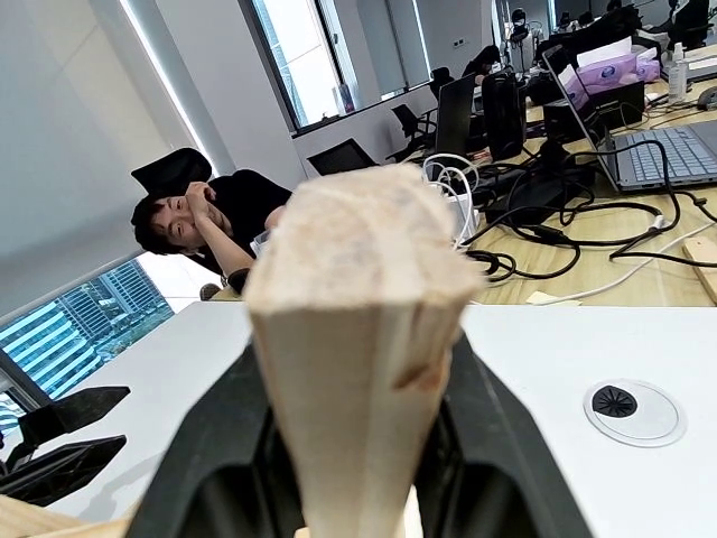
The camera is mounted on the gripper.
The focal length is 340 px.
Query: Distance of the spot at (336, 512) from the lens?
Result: 7.0 centimeters
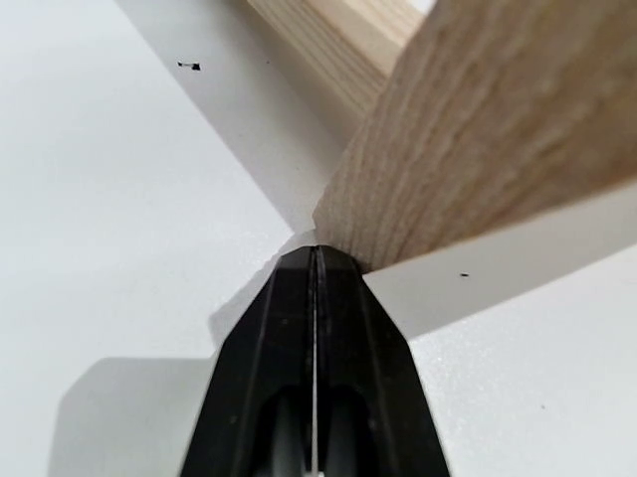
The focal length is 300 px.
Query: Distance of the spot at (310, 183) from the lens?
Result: 11.7 centimeters
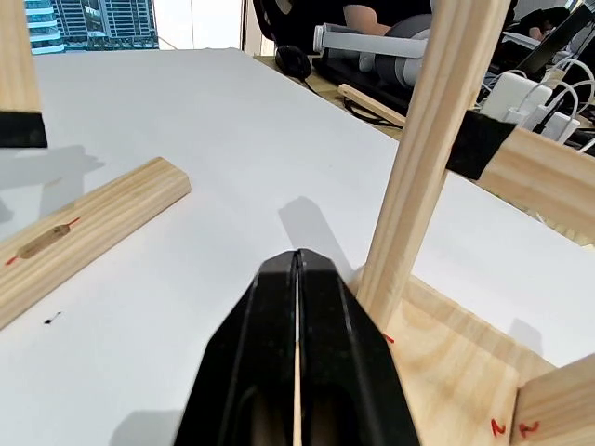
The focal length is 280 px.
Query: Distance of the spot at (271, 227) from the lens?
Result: 24.6 centimeters
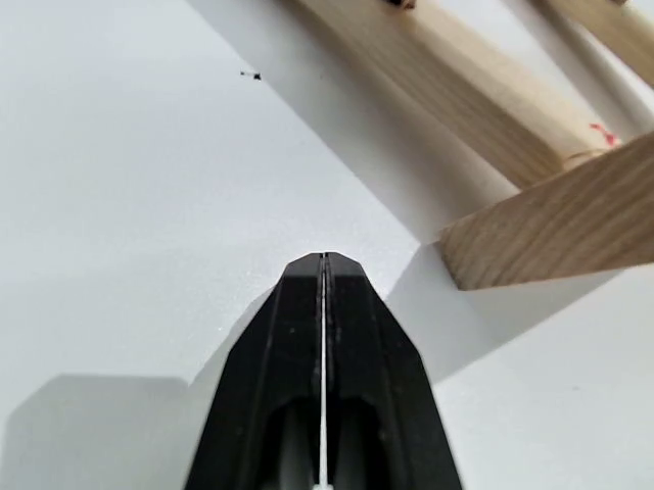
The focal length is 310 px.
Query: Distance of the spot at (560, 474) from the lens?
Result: 10.0 centimeters
